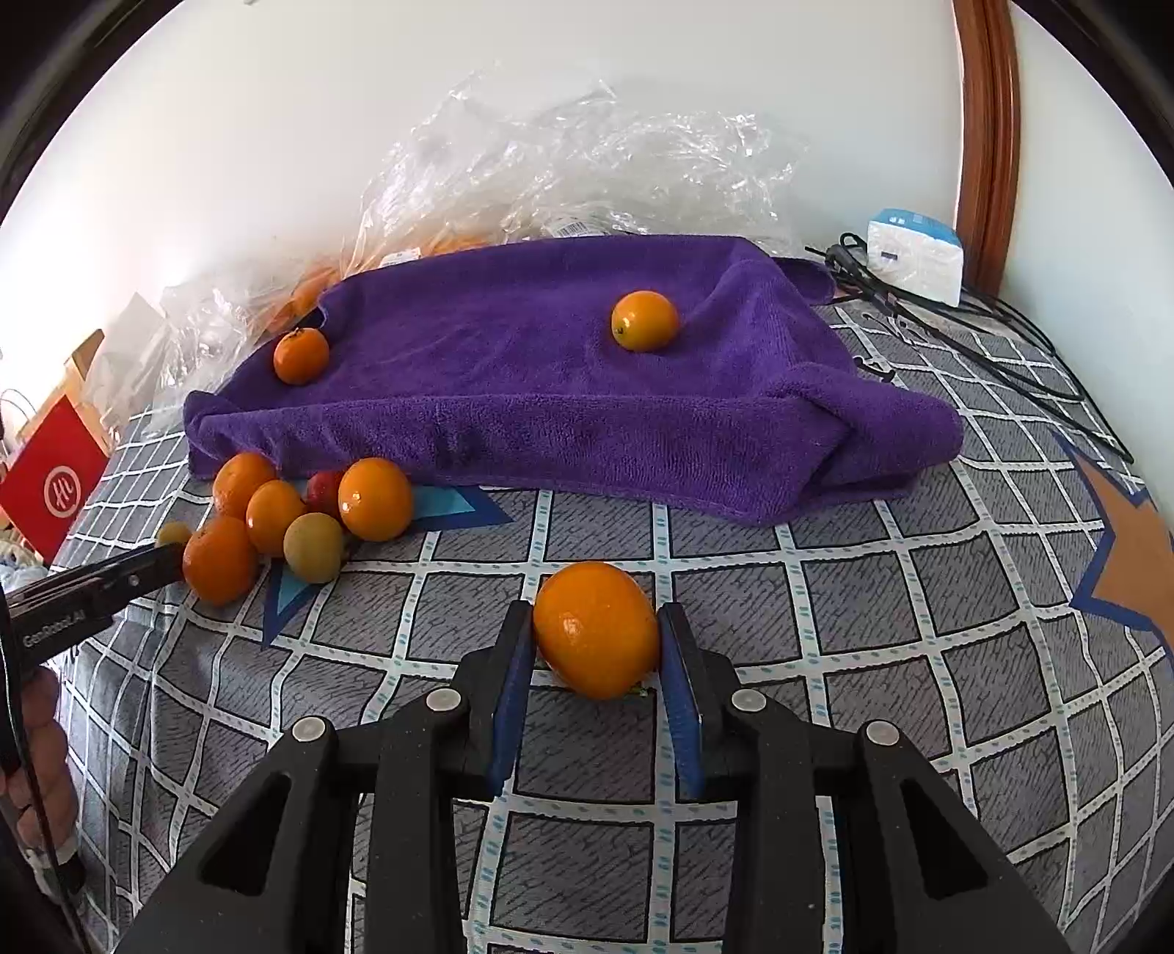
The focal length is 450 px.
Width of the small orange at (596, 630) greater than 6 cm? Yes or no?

No.

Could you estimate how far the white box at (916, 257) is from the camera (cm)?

About 26.0 cm.

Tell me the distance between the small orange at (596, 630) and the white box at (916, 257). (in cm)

About 38.1 cm.

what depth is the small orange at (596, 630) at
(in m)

About 0.099 m.

